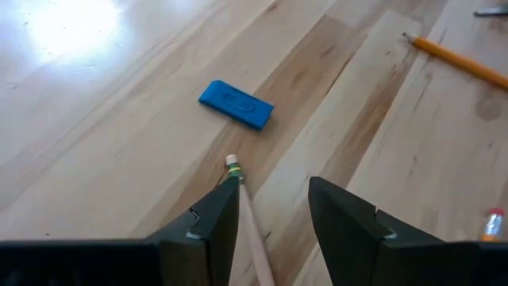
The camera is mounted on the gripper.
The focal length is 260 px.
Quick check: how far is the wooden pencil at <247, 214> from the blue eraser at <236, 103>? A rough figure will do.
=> Around 3 in.
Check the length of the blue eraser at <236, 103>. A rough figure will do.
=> Around 2 in.
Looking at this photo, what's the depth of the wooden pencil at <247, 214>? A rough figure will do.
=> Around 6 in.
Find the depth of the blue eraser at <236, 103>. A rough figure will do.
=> Around 7 in.
